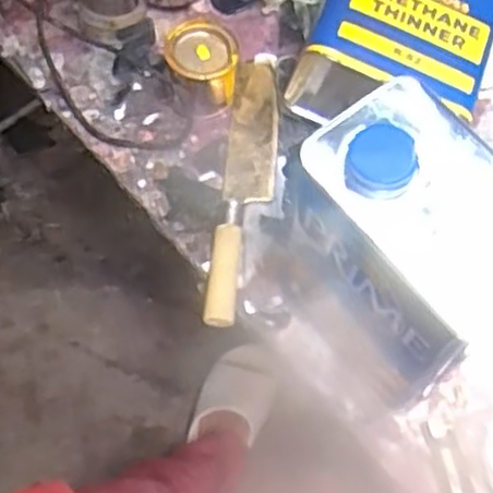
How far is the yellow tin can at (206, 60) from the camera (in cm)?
80.9
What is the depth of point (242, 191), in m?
0.77
